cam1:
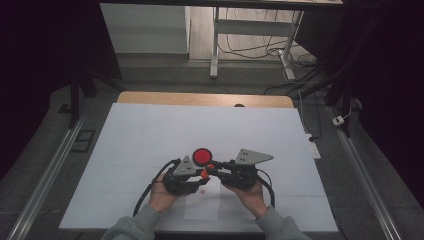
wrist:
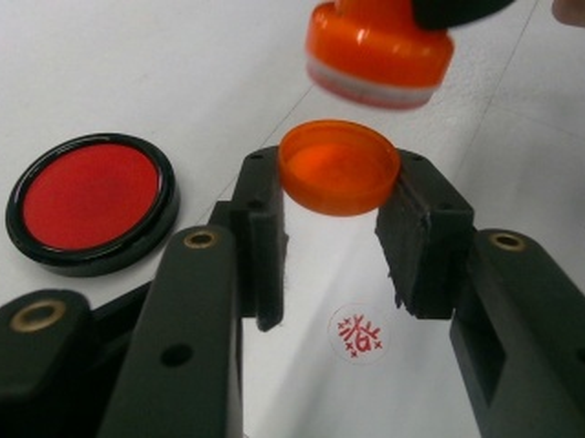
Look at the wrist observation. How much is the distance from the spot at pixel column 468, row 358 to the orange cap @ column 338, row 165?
~4.7 centimetres
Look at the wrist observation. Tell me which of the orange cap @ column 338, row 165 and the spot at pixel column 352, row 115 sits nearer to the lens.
the orange cap @ column 338, row 165
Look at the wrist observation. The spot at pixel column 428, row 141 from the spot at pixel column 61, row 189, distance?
~17.6 centimetres
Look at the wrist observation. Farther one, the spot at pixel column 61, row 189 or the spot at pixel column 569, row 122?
the spot at pixel column 569, row 122
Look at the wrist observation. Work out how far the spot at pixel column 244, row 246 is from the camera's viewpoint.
~8.0 centimetres
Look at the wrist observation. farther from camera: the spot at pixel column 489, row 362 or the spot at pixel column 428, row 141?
the spot at pixel column 428, row 141
